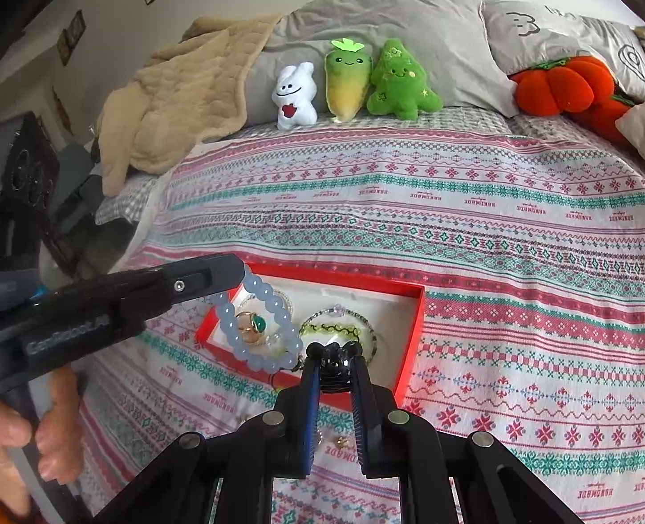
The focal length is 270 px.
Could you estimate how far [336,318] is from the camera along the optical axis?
0.216 m

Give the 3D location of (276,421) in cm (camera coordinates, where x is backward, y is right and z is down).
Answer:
(-7.2, -1.4, 4.8)

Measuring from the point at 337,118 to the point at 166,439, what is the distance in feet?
2.201

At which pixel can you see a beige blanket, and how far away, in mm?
(179, 98), 759 mm

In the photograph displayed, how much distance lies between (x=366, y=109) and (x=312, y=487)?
27.98 inches

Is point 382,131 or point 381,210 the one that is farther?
point 382,131

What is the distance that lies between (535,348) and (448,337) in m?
0.080

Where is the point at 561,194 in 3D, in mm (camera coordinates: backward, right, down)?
(-254, 311, -103)

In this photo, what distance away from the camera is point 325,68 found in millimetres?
536

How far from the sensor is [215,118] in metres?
0.740

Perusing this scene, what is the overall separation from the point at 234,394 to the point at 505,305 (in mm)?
263

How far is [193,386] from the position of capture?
24.0 centimetres

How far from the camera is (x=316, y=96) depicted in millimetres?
602

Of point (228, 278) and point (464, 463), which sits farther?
point (228, 278)

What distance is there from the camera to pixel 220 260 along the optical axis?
0.435 feet

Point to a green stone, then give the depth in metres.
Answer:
[256, 324], 0.217 metres

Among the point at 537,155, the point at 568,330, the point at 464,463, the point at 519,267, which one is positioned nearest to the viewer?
the point at 464,463

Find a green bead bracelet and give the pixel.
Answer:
[335,330]

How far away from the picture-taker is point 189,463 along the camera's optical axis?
52 mm

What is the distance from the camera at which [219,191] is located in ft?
1.664
